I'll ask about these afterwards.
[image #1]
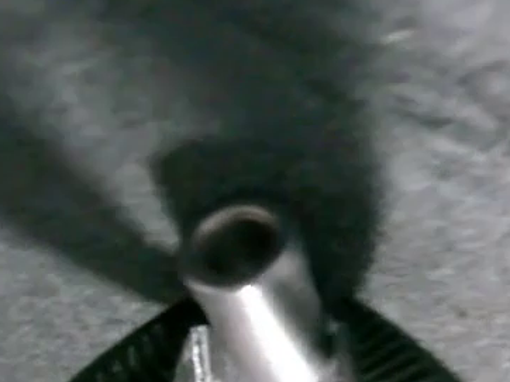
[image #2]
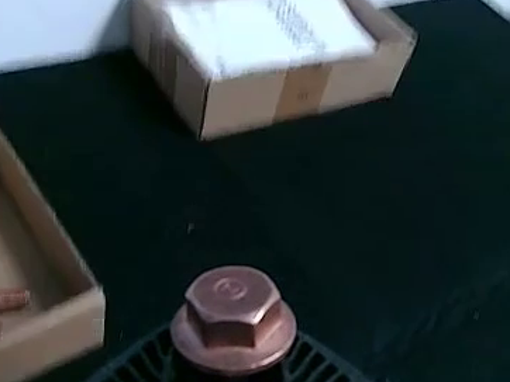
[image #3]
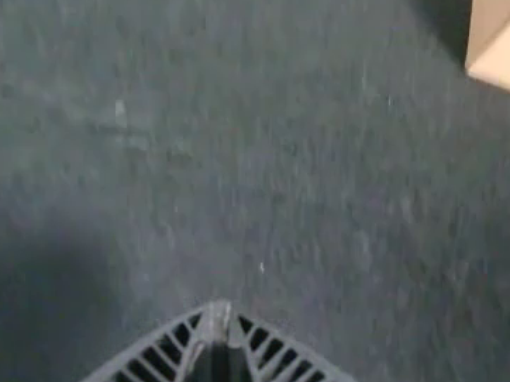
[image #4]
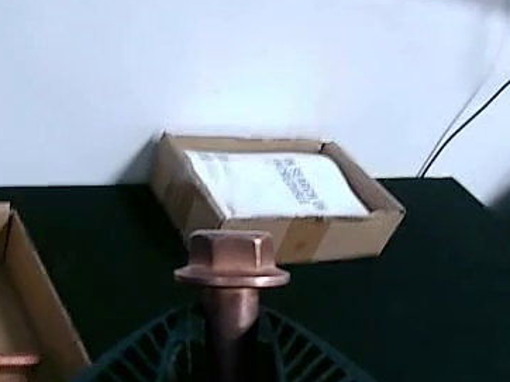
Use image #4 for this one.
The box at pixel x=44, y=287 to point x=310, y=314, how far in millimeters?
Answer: About 194 mm
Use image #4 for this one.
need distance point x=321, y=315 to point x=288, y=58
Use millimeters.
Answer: About 201 mm
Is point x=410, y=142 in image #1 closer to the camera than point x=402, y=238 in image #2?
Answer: Yes
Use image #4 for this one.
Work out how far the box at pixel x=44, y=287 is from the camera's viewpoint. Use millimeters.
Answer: About 337 mm
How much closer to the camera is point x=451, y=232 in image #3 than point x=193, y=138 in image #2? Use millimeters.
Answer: 234 mm
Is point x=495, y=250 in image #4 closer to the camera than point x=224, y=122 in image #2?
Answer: No
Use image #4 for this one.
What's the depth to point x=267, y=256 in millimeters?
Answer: About 124 mm
